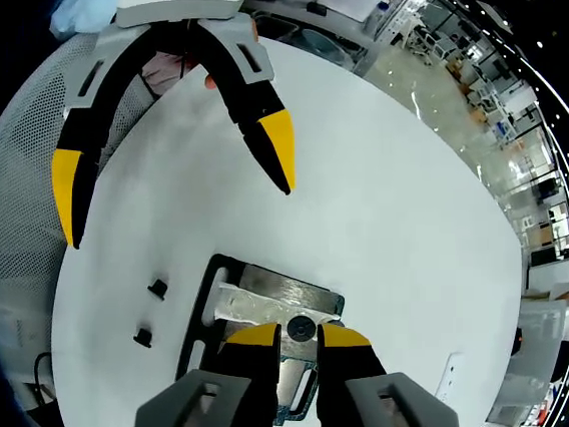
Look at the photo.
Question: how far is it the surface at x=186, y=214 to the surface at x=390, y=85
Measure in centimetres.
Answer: ~253.0 cm.

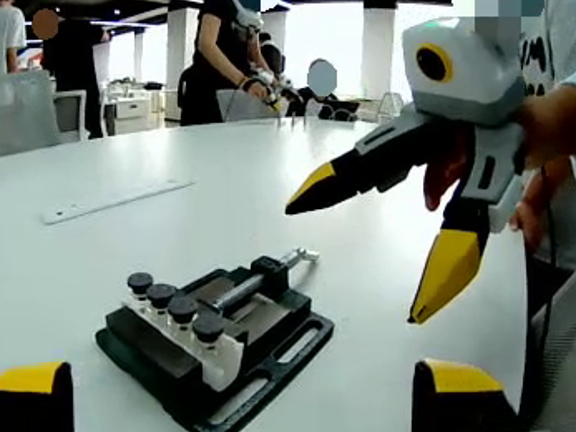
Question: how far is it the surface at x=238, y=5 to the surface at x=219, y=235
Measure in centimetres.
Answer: ~136.9 cm.

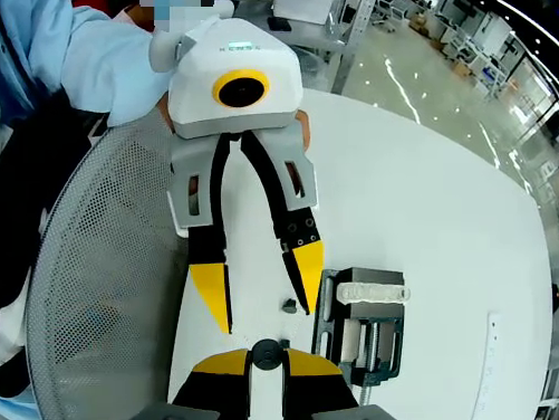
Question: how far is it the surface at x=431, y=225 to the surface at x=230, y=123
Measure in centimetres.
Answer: ~39.3 cm.

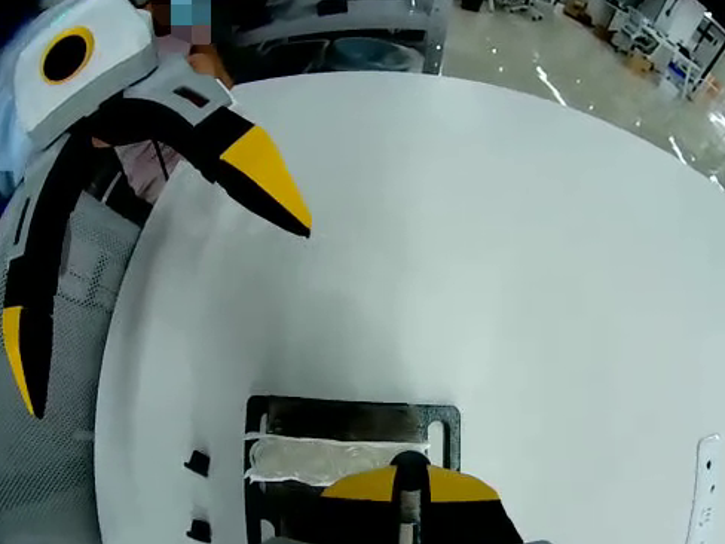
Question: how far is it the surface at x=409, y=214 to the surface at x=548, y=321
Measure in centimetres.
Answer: ~13.7 cm.

